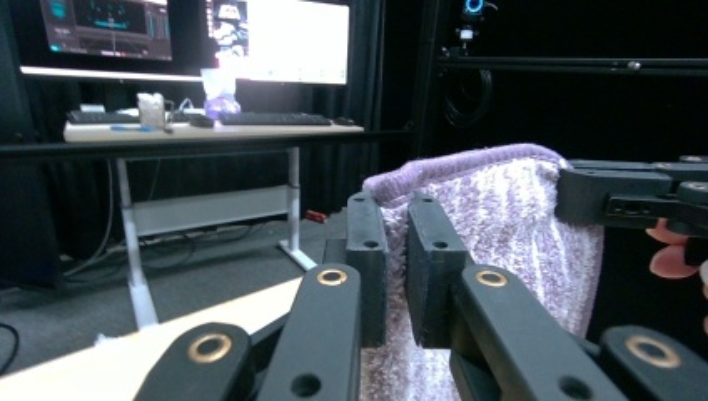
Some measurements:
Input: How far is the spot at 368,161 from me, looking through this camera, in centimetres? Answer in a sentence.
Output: The distance between the lens and the spot at 368,161 is 263.3 centimetres.
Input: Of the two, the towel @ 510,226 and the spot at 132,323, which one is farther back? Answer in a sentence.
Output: Out of the towel @ 510,226 and the spot at 132,323, the one further from the camera is the spot at 132,323.
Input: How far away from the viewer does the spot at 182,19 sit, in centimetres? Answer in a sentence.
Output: Measured from the camera, the spot at 182,19 is 140.5 centimetres away.
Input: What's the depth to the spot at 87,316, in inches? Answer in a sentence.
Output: The estimated depth of the spot at 87,316 from the camera is 54.6 inches.
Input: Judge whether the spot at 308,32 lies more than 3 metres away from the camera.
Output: no
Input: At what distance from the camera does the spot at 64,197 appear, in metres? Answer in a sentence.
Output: The camera is separated from the spot at 64,197 by 1.640 metres.
